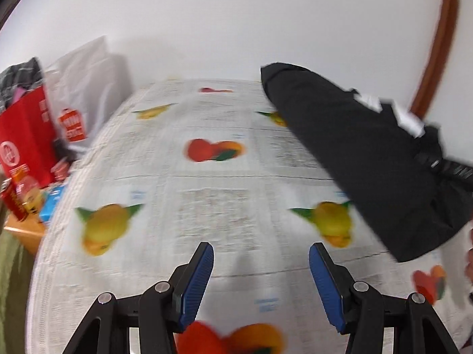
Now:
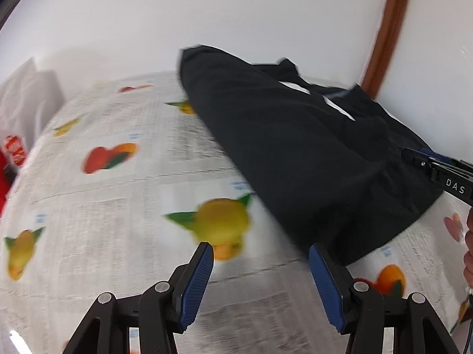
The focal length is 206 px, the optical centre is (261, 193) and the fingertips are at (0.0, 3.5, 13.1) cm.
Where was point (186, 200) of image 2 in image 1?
[304, 200]
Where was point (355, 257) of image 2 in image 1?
[419, 254]
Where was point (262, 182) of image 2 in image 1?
[356, 192]
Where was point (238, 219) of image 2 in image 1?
[343, 219]
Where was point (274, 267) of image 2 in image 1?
[373, 255]
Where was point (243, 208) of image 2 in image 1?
[345, 211]
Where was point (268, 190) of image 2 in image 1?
[362, 199]
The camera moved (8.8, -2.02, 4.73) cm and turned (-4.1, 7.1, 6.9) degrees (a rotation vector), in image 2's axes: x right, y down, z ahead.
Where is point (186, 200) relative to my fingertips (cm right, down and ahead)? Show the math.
Match in image 1: (304, 200)
Lens distortion: small
Without the rotation = (304, 200) rotated by (4.1, -7.1, -6.9) degrees = (278, 182)
Disparity in x = 278 - 186 = 92 px
Pixels from centre = 278 - 261 = 17 px
Depth = (focal length * move right - pixels from centre * move ahead) / disparity = (206 * 8.8 - 17 * 4.73) / 92 = (1812.8 - 80.41) / 92 = 1732.39 / 92 = 18.8 cm
Right of the camera ≈ -7.2 cm
Down from the camera ≈ 0.7 cm
From the fingertips = (right, down, depth) - fingertips = (-7.2, 0.7, 18.8) - (0.0, 3.5, 13.1) = (-7.2, -2.8, 5.7) cm
If I closed now, would that point be between the fingertips? no
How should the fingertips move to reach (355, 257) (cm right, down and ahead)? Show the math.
Match in image 1: (419, 254)
Lens distortion: too large to triangulate
Depth ≈ 16.1 cm
Right of the camera ≈ 8.2 cm
Down from the camera ≈ 5.6 cm
From the fingertips = (right, down, depth) - fingertips = (8.2, 5.6, 16.1) - (0.0, 3.5, 13.1) = (8.2, 2.1, 3.0) cm
If I closed now, would that point be between the fingertips? no
